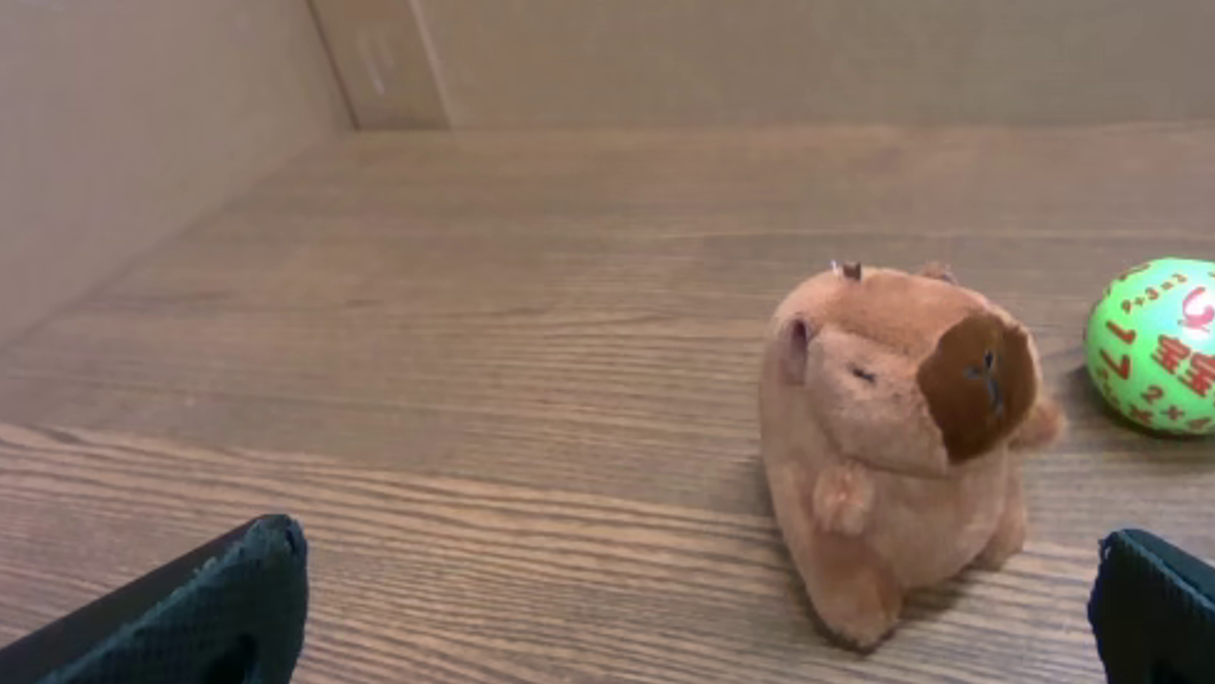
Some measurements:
### Which side of the green ball would you tap to send it toward the middle of the picture, left or right?
right

### Counting objects from the left edge of the photo, would the green ball be counted before the brown plush animal?
no

### Which direction, right or left, would you tug the brown plush animal to get it nearer the middle of the image?
left

